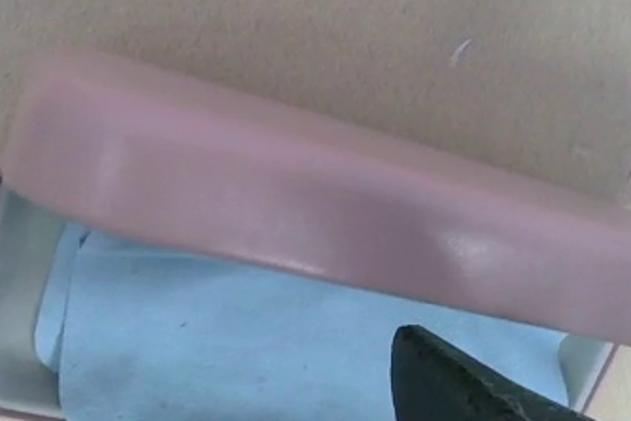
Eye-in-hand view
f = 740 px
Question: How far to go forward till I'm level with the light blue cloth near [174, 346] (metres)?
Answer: Approx. 0.014 m.

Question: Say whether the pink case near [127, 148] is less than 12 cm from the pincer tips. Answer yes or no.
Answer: Yes.

